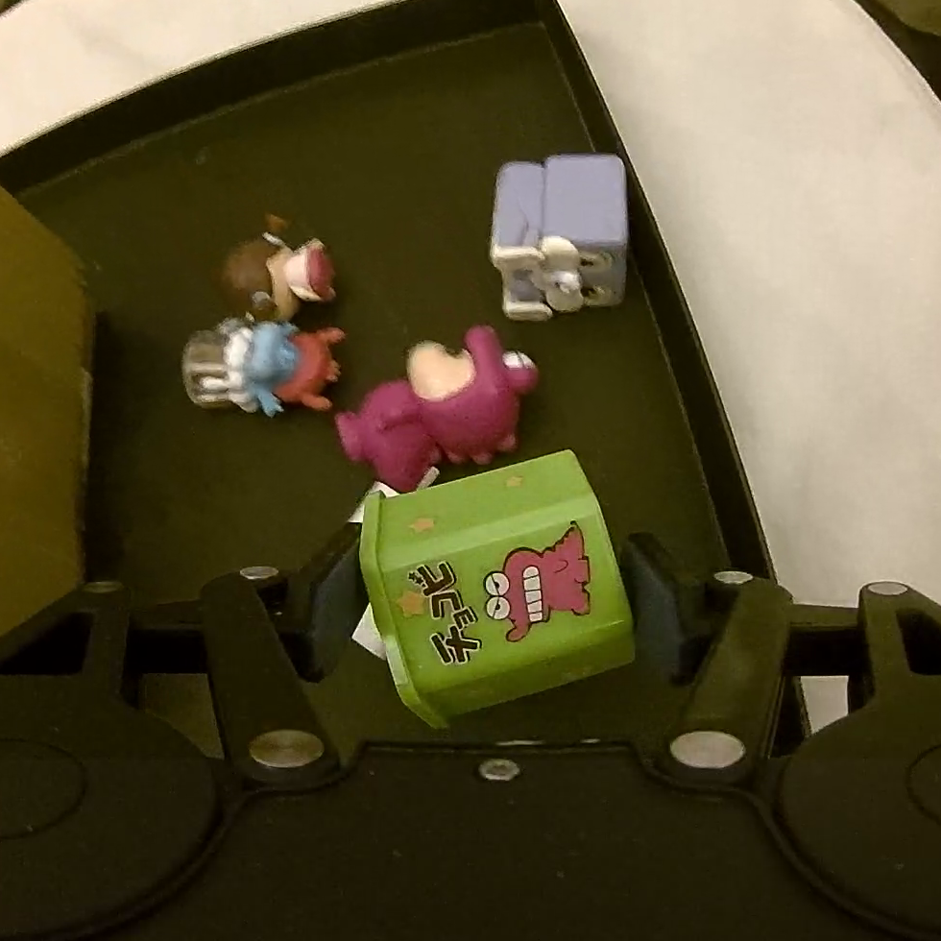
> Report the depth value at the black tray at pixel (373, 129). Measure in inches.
12.2
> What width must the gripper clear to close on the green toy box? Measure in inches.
1.7
